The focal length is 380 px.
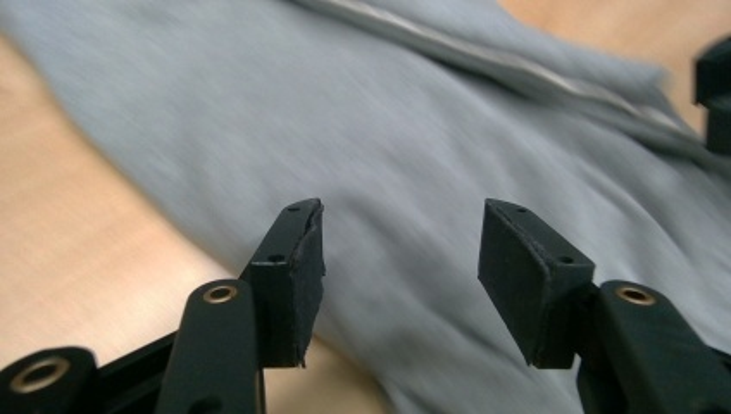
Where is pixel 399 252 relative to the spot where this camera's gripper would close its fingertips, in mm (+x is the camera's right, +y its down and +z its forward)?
(2, 8, 16)

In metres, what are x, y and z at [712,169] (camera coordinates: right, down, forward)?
(0.179, -0.019, 0.191)

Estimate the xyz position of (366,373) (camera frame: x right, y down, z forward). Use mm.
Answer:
(0, 47, 107)

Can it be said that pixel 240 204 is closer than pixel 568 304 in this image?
No

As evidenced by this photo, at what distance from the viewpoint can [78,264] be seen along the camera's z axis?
133 millimetres

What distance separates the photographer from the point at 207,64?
17.7cm

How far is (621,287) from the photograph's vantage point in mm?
67

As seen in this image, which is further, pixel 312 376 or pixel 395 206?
pixel 395 206

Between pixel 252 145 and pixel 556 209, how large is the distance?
0.434ft

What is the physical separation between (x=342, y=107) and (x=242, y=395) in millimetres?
144

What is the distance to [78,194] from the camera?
146mm

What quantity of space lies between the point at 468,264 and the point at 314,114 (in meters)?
0.094

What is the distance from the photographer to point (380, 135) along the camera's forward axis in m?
0.163

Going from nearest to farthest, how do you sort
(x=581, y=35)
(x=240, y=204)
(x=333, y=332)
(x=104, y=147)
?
(x=333, y=332) < (x=240, y=204) < (x=104, y=147) < (x=581, y=35)

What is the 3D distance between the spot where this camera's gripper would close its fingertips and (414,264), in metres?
0.020

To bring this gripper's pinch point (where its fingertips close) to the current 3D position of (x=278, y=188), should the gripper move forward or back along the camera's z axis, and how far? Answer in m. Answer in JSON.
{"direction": "forward", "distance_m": 0.027}

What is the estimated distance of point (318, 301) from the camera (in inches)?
3.57

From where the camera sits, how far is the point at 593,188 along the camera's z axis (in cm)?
16.9

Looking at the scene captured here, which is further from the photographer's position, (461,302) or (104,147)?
(104,147)

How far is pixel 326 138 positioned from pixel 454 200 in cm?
5.9

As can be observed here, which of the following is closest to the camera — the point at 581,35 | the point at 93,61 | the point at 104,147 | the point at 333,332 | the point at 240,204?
the point at 333,332

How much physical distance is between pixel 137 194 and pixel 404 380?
0.395ft

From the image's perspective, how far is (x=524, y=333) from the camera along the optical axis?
0.076 metres

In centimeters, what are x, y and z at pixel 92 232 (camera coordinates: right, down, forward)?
(-10.3, 0.9, 14.0)

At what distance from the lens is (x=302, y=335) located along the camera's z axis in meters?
0.077

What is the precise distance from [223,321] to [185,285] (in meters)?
0.084

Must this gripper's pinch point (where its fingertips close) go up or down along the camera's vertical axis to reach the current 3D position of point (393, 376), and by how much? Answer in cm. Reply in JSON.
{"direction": "down", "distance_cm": 4.0}
